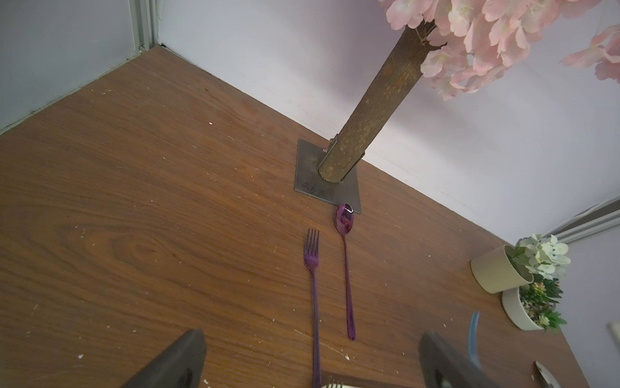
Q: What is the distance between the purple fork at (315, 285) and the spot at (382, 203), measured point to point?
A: ~0.296 m
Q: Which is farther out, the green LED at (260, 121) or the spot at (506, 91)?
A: not visible
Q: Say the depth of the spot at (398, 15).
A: ~0.223 m
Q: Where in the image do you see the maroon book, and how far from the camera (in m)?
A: no maroon book in this image
